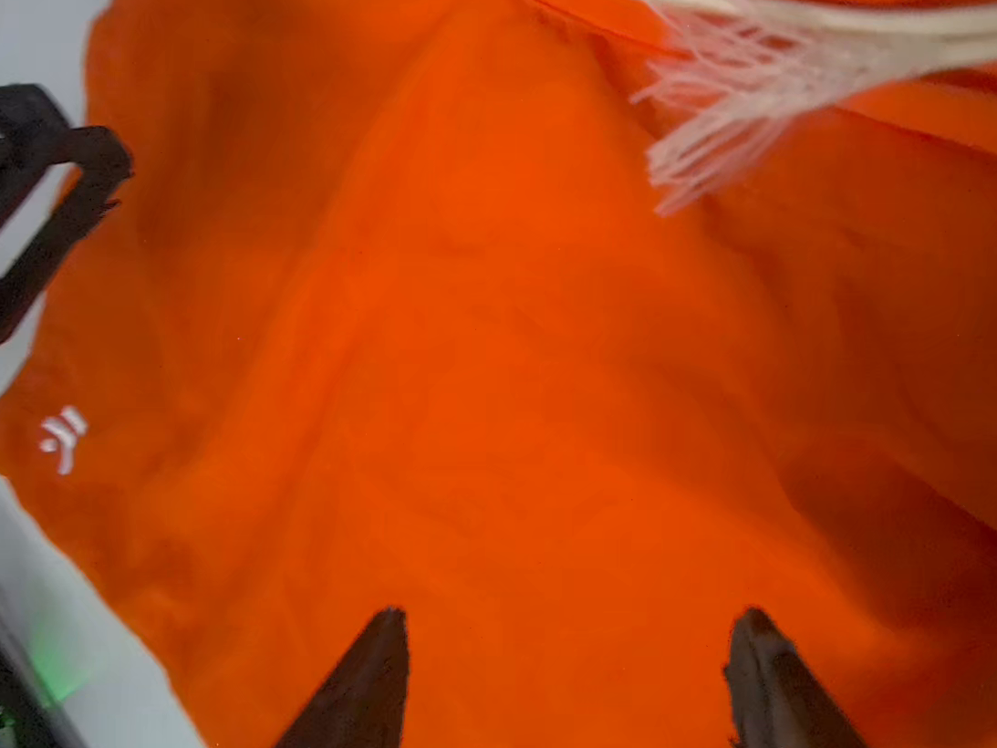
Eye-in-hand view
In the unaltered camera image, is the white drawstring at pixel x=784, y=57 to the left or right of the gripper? Right.
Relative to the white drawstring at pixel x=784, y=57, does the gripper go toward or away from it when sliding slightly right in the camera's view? Toward.
